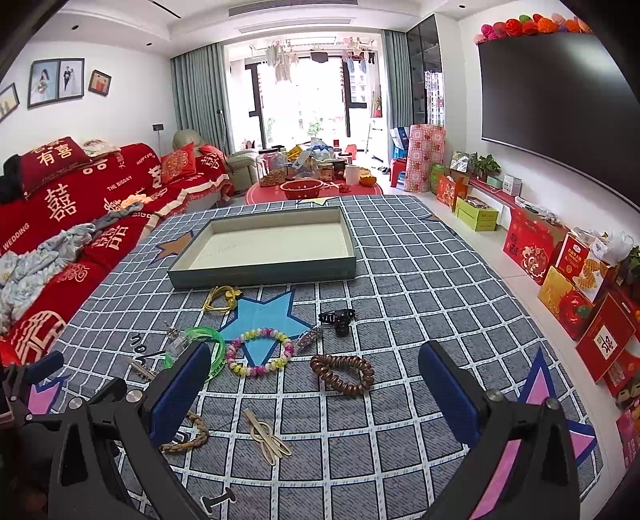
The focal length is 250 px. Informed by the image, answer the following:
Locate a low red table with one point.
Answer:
(363, 190)

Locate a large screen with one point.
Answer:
(560,104)

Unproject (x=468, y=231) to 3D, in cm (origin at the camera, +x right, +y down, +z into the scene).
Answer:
(121.6, -32.7, 163.5)

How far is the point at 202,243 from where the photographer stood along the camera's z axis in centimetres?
46.0

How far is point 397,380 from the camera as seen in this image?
20.5 cm

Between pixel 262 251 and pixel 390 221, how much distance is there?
0.28m

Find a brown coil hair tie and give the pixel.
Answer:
[343, 374]

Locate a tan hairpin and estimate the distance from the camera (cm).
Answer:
[267,436], 16.8 cm

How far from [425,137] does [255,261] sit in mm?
2574

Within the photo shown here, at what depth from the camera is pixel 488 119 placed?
1.47 m

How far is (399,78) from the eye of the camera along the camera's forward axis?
2436 mm

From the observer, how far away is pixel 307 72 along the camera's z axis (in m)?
3.41

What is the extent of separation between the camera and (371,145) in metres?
4.12

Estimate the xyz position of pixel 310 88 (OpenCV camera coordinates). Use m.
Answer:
(-0.057, -3.450, 3.639)

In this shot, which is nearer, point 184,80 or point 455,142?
point 455,142

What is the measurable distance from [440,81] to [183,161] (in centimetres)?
279.1

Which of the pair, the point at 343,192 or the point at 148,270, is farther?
the point at 343,192

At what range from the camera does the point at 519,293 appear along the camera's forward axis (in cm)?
103.5

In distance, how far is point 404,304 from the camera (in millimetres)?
292

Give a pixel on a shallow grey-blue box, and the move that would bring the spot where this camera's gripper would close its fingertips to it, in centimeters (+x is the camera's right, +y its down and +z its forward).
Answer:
[264,276], offset (-6.8, -3.2, 20.8)

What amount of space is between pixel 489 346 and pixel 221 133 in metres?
3.69

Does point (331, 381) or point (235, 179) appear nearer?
point (331, 381)

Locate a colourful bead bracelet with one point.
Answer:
(259, 351)
